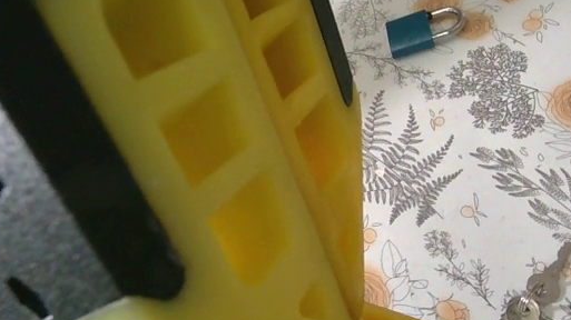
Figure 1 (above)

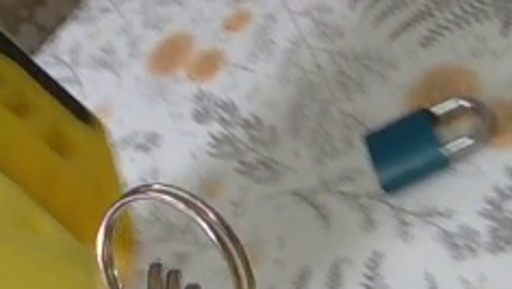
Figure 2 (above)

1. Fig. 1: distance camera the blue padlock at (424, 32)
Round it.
35 centimeters
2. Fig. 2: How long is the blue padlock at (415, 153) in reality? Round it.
6 centimeters
